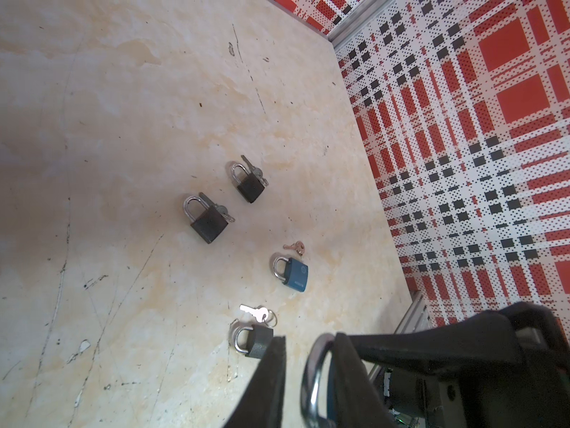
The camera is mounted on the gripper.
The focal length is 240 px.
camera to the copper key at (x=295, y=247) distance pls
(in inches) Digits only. 14.7
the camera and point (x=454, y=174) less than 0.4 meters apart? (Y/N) N
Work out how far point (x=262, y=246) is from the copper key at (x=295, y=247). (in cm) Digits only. 6.0
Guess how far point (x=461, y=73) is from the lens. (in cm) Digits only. 51.7
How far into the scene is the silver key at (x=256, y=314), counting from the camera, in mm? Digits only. 304
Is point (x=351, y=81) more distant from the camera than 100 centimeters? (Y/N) N
